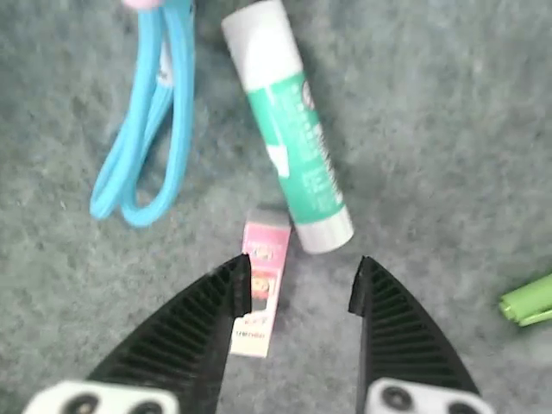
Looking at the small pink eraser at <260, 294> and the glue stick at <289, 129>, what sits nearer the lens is the glue stick.
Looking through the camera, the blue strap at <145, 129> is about 12.6 cm away.
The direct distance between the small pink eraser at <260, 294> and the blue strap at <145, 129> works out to 7.5 cm.
